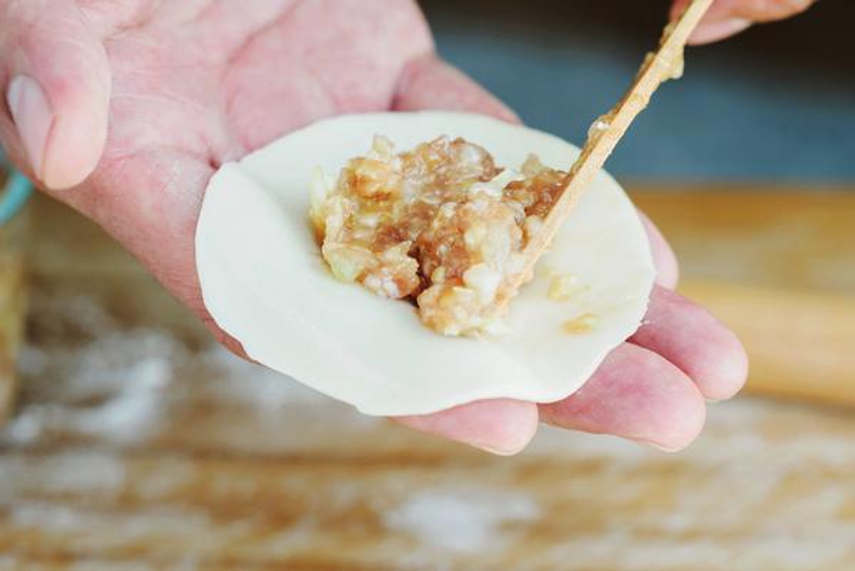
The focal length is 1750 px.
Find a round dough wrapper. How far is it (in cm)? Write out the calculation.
Position in the image: (385, 331)
Endpoints: (197, 254), (646, 305)
Apparent size = sqrt((646 - 197)**2 + (305 - 254)**2) = 452 px
Physical size ~ 8.8 cm
Depth = focal length * physical size / apparent size = 1750 * 8.8 / 452 = 34.1 cm
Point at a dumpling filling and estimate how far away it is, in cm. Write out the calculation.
Position in the image: (433, 228)
Endpoints: (311, 217), (533, 234)
Apparent size = sqrt((533 - 311)**2 + (234 - 217)**2) = 223 px
Physical size ~ 4.4 cm
Depth = focal length * physical size / apparent size = 1750 * 4.4 / 223 = 34.5 cm
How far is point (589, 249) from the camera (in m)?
0.36
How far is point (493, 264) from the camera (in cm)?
33.7
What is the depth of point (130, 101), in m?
0.36
